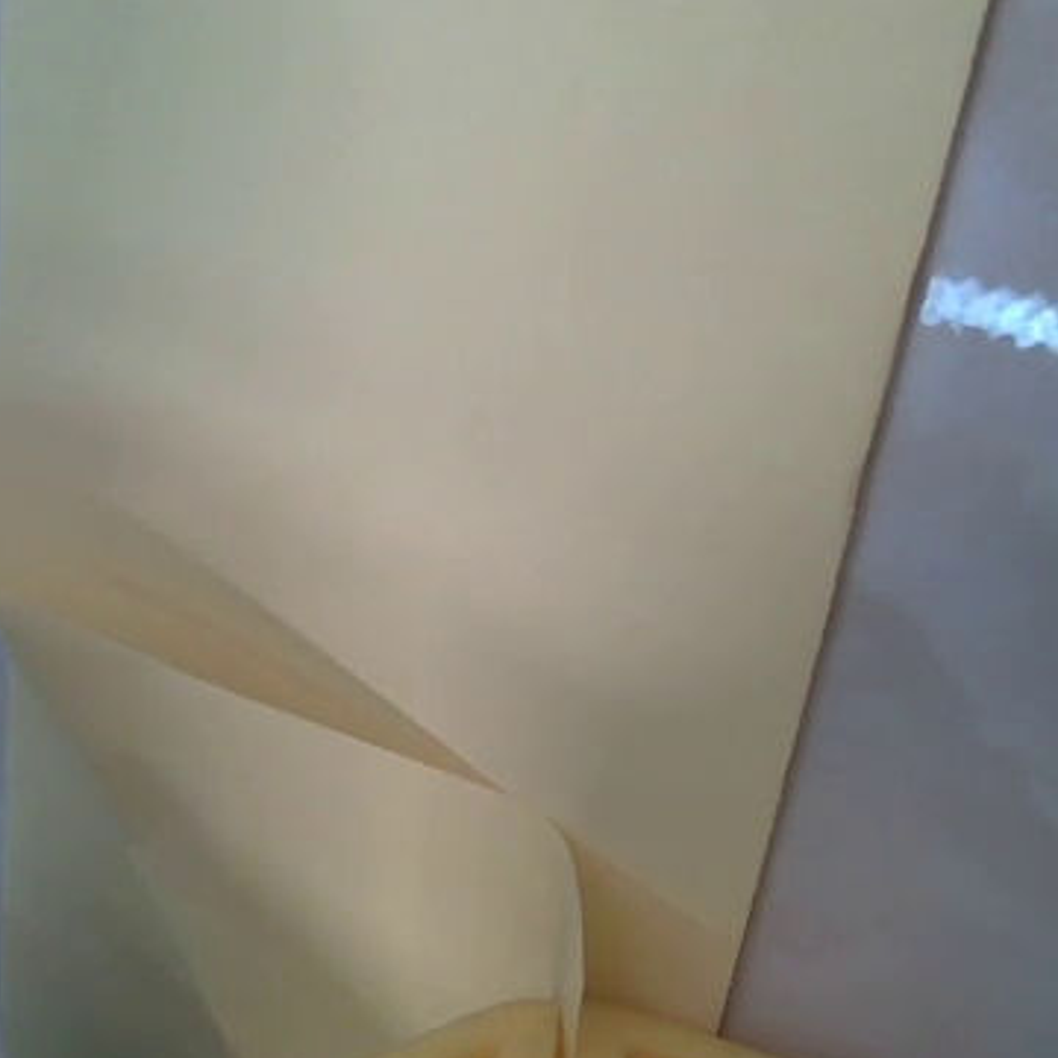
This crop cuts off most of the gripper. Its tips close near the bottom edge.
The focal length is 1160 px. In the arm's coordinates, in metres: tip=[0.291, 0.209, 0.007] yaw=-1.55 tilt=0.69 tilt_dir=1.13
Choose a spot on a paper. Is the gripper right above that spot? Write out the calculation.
Paper: at (462, 245)
Where the gripper would land: (573, 1054)
Gap right in the image ≈ -0.009 m
Gap up in the image ≈ 0.063 m
Image right, in the arm's axes = (cos(yaw), sin(yaw)) = (cos(-1.55), sin(-1.55)) = (0.021, -1.000)
Image up, in the arm's axes = (-sin(yaw), cos(yaw)) = (1.000, 0.021)
Move = gap right × image right + gap up × image up = -0.009 × (0.021, -1.000) + 0.063 × (1.000, 0.021) = (0.063, 0.010) m
Target = tip + move = (0.291, 0.209) + (0.063, 0.010) = (0.354, 0.219) m
Distance to move = √(0.063² + 0.010²) = 0.064 m
Lined up (within 0.02 m)? 0.064 ≥ 0.02, so no
